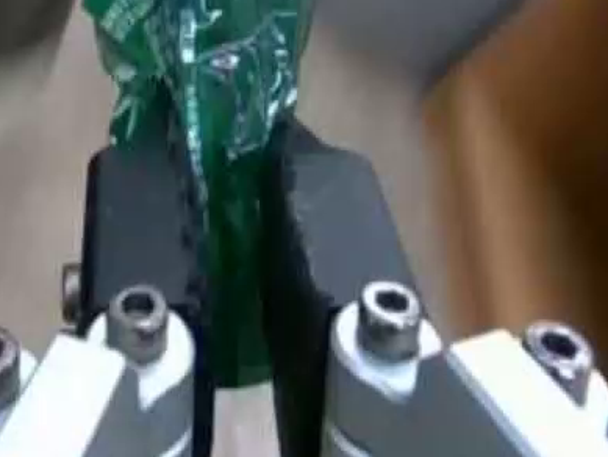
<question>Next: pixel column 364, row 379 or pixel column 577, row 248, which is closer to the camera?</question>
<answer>Pixel column 364, row 379.</answer>
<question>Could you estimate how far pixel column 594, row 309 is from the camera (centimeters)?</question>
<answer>Approx. 90.9 centimetres.</answer>
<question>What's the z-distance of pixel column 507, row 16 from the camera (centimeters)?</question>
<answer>Approx. 94.1 centimetres.</answer>
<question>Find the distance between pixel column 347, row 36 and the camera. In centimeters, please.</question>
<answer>Approx. 91.4 centimetres.</answer>
